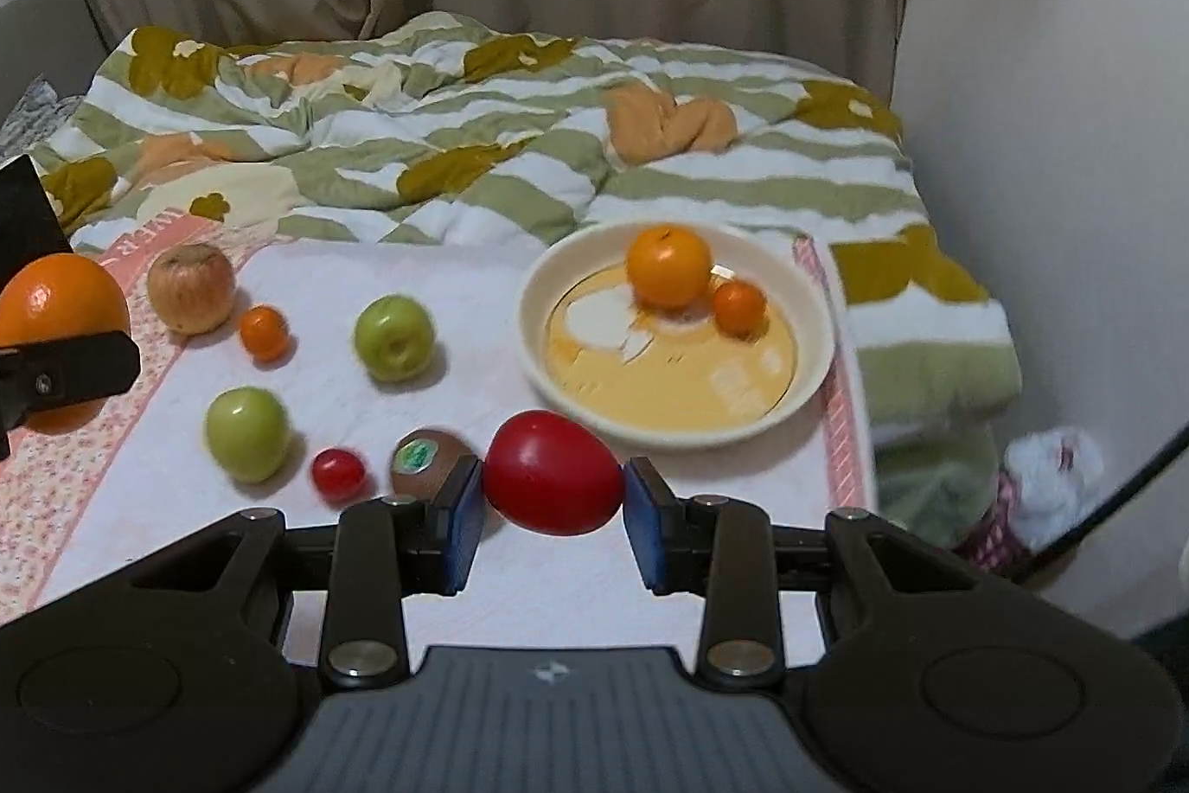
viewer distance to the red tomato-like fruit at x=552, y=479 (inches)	5
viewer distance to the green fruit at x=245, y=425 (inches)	13
